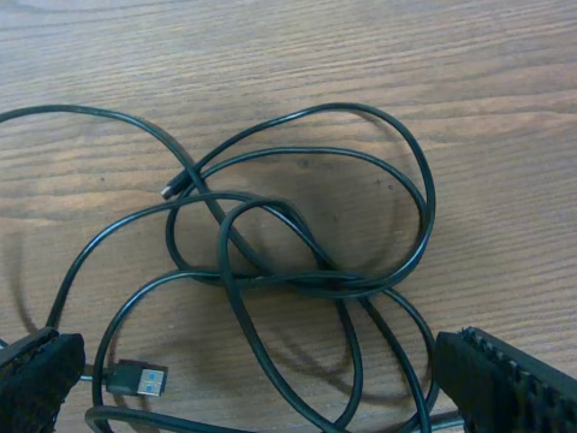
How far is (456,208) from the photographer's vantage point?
0.810 ft

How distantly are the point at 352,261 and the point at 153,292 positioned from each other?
0.12 metres

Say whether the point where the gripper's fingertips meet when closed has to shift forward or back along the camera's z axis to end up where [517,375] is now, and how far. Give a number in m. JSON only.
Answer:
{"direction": "back", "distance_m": 0.019}

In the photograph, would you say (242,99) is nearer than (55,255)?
No

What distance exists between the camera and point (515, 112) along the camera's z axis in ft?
0.91

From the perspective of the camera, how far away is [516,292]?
0.734 feet

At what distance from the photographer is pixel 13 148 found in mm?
278

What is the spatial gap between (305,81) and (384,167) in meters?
0.09

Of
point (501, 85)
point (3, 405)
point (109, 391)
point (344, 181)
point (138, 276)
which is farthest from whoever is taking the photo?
point (501, 85)

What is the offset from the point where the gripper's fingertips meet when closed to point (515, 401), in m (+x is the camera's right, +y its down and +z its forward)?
(0.051, 0.002, -0.018)

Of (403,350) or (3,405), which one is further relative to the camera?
(403,350)

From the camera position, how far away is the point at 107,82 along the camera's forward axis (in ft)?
0.99

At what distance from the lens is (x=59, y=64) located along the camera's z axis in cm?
31.5

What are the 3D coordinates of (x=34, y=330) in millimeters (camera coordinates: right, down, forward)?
(-151, 68, 220)

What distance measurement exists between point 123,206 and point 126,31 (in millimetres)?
173

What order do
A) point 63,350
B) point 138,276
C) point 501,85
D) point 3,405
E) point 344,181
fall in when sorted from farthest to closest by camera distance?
point 501,85
point 344,181
point 138,276
point 63,350
point 3,405

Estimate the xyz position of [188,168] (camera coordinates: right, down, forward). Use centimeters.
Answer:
(-6.8, -3.2, 25.8)

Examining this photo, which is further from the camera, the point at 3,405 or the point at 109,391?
the point at 109,391

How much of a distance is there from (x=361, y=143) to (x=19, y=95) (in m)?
0.27

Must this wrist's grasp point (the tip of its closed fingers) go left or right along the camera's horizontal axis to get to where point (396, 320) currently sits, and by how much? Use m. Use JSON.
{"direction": "right", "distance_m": 0.066}

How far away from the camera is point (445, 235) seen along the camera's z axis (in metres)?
0.24

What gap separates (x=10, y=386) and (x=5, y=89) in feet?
1.07

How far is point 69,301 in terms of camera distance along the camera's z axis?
228mm

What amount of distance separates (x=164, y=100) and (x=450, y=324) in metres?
0.25

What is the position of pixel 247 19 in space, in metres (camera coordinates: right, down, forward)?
(-0.035, -0.166, 0.327)

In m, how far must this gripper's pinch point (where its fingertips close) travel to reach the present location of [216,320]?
0.13

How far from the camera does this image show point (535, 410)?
72 millimetres
